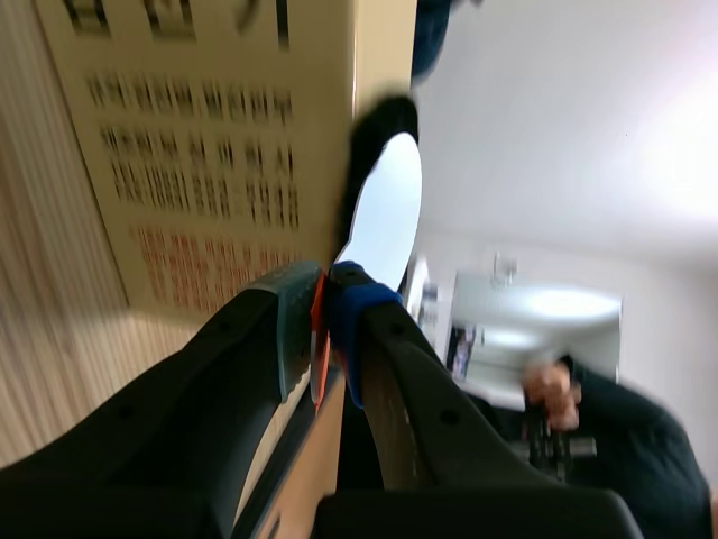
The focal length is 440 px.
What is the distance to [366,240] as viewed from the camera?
5.98 inches

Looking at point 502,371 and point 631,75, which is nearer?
point 631,75

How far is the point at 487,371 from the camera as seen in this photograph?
10.562ft

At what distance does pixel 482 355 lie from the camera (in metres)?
3.238

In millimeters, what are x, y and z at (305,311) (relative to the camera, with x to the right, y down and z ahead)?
(-15, 11, 109)

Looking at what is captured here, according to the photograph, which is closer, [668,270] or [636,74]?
[636,74]

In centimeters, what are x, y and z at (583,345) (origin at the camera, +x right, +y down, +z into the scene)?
(144.6, 51.9, 289.4)

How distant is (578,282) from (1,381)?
2.767 meters

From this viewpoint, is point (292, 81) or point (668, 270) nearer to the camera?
point (292, 81)

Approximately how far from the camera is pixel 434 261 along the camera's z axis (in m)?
2.748

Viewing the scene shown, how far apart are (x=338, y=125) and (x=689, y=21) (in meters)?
1.350

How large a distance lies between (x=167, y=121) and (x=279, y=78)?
43 mm

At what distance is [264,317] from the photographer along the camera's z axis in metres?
0.089

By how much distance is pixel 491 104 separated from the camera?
1502 mm

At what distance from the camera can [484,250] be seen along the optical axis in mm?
2694

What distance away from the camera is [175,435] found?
63 mm

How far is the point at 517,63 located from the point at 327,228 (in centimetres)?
137.8
